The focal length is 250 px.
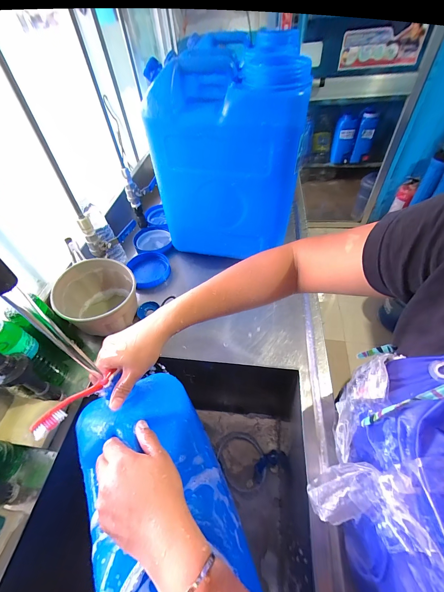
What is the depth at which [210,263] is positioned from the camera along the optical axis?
0.741 m

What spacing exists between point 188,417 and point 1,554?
1.077 ft

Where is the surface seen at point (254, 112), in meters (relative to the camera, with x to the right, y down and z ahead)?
(0.056, -0.320, 0.444)

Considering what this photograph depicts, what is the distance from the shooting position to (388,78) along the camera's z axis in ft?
4.989

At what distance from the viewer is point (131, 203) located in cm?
77.0

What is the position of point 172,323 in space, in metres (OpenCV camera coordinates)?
(-0.064, 0.036, 0.333)

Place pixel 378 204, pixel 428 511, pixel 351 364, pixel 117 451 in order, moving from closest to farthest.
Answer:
pixel 428 511, pixel 117 451, pixel 351 364, pixel 378 204

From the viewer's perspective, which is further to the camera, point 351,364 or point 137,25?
point 351,364

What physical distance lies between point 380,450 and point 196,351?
37.2cm

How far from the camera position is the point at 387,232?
255mm

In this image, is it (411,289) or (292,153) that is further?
(292,153)

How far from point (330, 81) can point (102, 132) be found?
1.450m

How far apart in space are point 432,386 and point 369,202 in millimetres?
2184

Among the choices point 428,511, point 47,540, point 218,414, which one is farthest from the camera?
point 218,414

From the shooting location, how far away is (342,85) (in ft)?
4.909

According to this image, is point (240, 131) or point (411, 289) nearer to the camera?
point (411, 289)

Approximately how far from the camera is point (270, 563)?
0.590m

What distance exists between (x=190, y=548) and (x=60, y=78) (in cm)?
89.7

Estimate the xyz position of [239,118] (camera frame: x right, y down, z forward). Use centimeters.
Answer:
(3.1, -32.3, 46.1)

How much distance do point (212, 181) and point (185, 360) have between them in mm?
386

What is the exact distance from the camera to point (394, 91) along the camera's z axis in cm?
162.8

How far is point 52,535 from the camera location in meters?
0.443

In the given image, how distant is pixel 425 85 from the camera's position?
1.439 metres
